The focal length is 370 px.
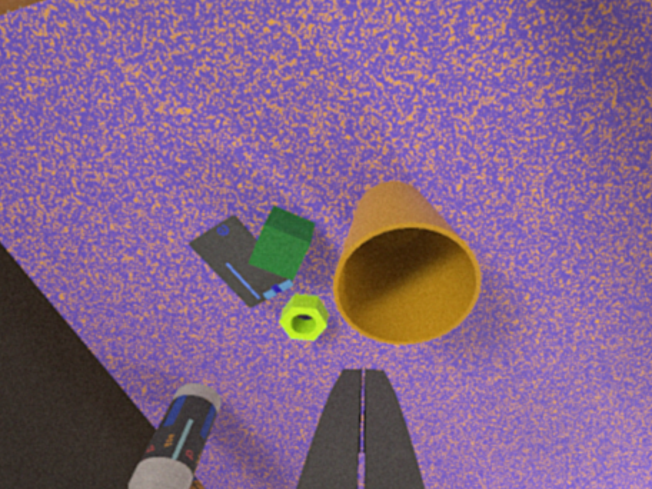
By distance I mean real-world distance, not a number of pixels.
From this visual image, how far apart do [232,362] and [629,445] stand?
0.507 metres

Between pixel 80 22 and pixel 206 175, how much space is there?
0.123 meters

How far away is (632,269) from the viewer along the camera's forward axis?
1.060 ft

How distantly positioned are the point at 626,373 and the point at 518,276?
7.78 inches

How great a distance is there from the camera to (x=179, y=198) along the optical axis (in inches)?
12.79

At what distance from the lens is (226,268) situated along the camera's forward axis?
1.161 ft

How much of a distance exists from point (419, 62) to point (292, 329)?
252 millimetres

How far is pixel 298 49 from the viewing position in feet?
0.865

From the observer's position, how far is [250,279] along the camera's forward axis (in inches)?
14.10

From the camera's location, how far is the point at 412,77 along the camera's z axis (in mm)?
265

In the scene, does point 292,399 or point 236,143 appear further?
point 292,399

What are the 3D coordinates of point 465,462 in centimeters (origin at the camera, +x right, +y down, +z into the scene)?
(18.4, 28.8, 47.4)

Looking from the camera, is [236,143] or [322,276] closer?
[236,143]

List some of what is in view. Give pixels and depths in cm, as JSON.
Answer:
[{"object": "bottle", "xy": [176, 446], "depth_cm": 36.7}, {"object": "nut", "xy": [300, 325], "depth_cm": 37.0}, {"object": "card", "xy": [232, 262], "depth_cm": 35.0}, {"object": "cube", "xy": [282, 243], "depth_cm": 29.4}, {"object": "cup", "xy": [403, 269], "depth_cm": 29.9}]

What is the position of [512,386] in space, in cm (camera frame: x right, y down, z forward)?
(21.2, 16.2, 40.4)

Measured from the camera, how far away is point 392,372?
1.329 ft

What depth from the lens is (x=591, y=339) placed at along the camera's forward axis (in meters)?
0.365
